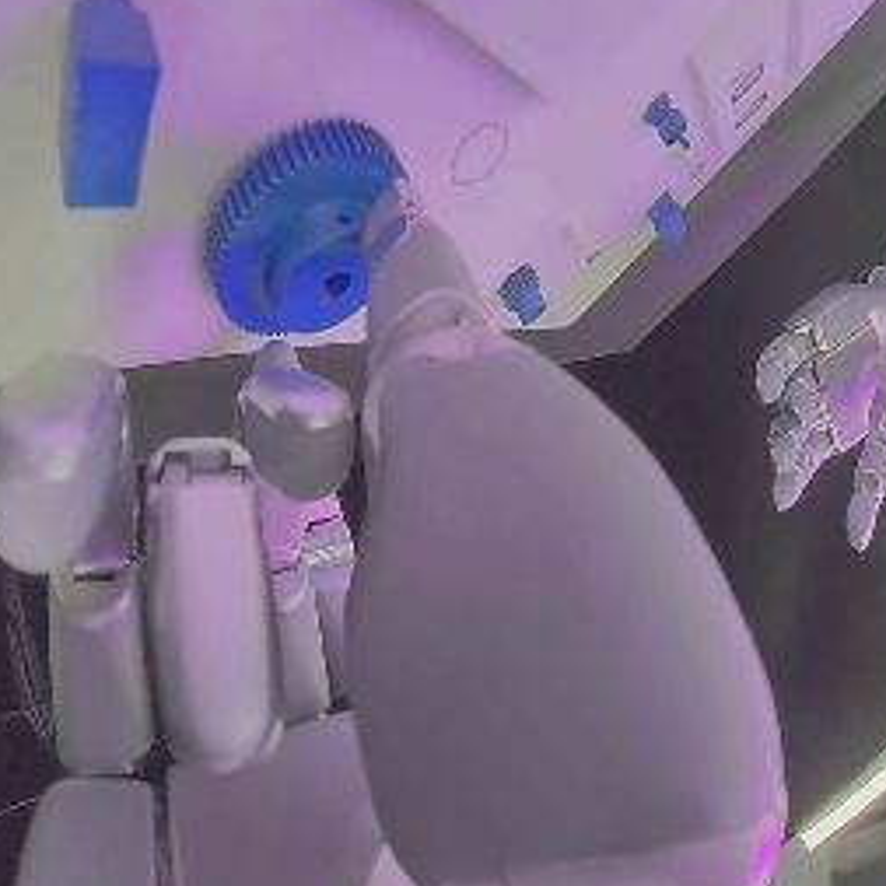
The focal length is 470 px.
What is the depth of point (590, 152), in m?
0.186
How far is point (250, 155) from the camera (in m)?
0.104
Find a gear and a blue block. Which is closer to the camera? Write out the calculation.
Gear: pixel (306, 225), depth ≈ 11.1 cm
Blue block: pixel (110, 96), depth ≈ 5.1 cm
Depths: 5.1 < 11.1
Closer: blue block
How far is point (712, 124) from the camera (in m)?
0.211
